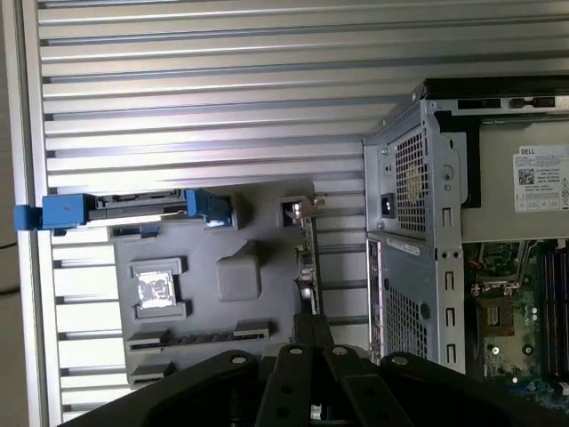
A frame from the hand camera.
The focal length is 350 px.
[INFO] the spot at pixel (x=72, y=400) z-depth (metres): 0.381
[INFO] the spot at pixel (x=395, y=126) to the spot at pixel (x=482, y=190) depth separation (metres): 0.060
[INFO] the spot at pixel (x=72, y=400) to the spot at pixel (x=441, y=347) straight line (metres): 0.390
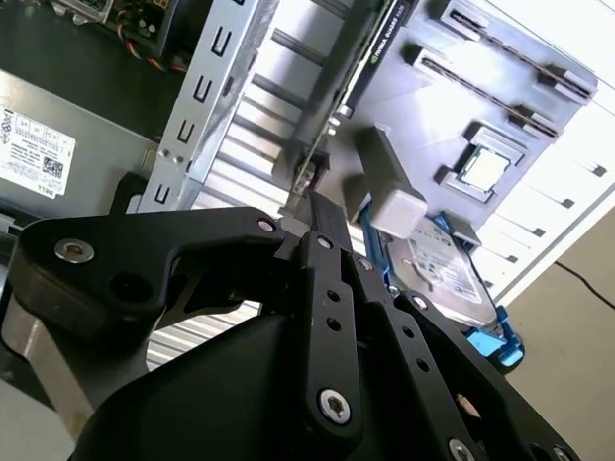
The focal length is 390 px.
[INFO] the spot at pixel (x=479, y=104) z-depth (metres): 0.335
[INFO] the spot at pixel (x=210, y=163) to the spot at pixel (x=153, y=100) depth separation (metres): 0.118
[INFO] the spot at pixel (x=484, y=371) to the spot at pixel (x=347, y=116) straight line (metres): 0.213
